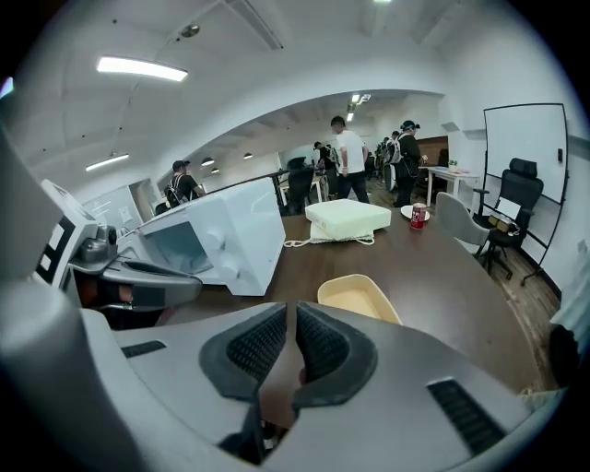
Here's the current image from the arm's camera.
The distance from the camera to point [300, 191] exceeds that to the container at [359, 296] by 142.8 centimeters.
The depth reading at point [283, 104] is 194.0 centimeters.
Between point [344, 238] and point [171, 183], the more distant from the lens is point [171, 183].
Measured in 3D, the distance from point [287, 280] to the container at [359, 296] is 18.3 centimeters.
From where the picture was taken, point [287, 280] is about 35.9 centimeters away.
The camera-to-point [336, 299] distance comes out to 27.0 centimeters.
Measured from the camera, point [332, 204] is 65.2 centimeters away.
